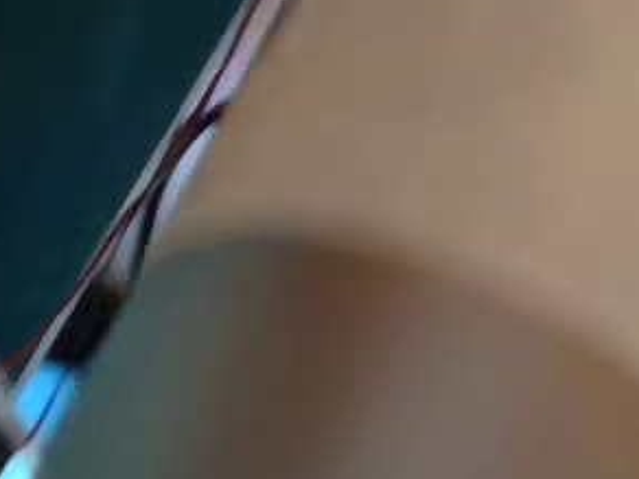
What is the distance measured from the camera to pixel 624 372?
15.7 cm

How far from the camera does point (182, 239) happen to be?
17.7cm

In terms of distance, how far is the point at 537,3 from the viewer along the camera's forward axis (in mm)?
177

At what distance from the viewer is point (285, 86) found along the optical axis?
0.603 ft

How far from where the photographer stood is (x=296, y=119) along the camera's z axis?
17.7 centimetres
